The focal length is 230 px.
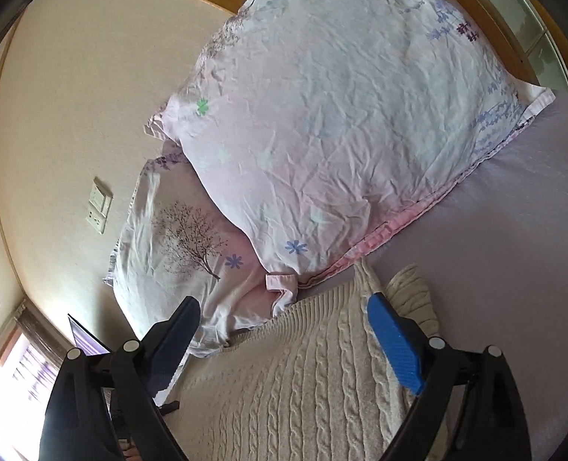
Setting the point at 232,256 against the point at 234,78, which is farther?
the point at 232,256

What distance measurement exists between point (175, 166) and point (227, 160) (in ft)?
0.529

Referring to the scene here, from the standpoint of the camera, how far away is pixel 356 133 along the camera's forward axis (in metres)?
0.187

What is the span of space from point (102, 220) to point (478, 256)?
2.645 ft

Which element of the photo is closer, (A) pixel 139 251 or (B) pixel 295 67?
(B) pixel 295 67

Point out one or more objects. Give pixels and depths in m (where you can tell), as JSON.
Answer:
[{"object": "switch plate", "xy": [100, 204], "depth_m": 0.500}, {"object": "lilac bed sheet", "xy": [509, 253]}, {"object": "bright window", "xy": [20, 383]}, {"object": "cream cable-knit sweater", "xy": [296, 383]}]

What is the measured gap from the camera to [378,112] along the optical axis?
0.172 m

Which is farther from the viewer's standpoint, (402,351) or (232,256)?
(232,256)

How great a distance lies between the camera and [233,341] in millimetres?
378

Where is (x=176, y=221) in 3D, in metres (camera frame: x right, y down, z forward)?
(-0.177, -0.015, 0.347)

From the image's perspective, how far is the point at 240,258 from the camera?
1.168 feet

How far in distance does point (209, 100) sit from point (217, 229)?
0.653ft

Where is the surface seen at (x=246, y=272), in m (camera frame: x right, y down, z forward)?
(-0.060, 0.066, 0.356)

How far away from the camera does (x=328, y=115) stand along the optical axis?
0.185 m

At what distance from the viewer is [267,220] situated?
26.6cm

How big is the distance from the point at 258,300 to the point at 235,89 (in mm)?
297

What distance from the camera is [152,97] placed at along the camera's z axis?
0.360 meters

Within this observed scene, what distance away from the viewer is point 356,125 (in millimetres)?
183
